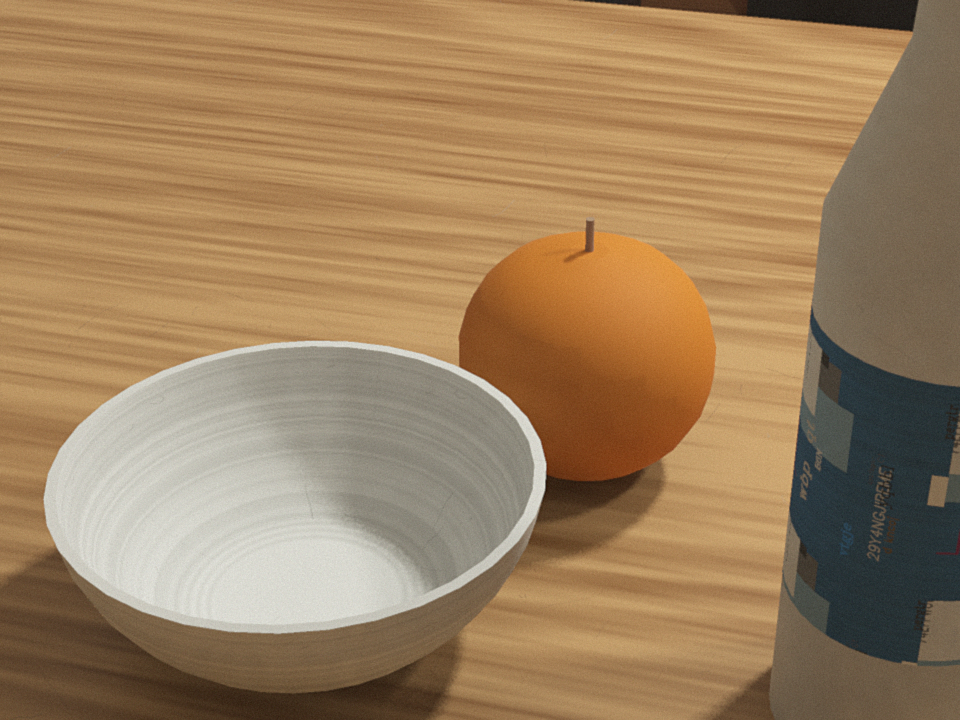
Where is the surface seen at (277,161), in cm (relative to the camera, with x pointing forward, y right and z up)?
(71.3, -8.4, 8.3)

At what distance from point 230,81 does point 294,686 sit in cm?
43.4

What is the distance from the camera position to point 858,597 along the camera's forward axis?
38.6cm

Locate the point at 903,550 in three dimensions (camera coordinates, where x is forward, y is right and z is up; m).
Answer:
(0.374, 0.092, -0.042)

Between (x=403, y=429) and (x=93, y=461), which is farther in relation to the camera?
(x=403, y=429)

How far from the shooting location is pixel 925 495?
1.199 ft

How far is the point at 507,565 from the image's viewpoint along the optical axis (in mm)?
420

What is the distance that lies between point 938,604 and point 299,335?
10.88 inches

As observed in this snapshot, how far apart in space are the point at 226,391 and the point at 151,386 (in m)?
0.024

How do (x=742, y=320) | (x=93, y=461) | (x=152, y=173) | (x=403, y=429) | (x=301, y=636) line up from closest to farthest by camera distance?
(x=301, y=636) < (x=93, y=461) < (x=403, y=429) < (x=742, y=320) < (x=152, y=173)

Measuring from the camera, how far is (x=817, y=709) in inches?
16.16

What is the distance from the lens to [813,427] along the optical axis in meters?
0.382

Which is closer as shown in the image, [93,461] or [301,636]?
[301,636]

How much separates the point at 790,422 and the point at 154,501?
0.662 ft

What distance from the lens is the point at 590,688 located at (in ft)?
1.449

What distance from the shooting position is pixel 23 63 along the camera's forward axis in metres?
0.807

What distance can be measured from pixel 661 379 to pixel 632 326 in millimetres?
17

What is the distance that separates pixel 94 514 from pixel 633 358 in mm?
153

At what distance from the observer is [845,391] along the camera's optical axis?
14.41 inches

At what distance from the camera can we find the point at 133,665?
450 millimetres

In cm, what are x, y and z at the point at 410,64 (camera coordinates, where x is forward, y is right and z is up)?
(80.3, -3.3, 13.8)

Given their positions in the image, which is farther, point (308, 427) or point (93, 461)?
point (308, 427)

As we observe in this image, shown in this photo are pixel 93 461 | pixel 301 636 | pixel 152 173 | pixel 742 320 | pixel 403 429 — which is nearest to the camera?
pixel 301 636
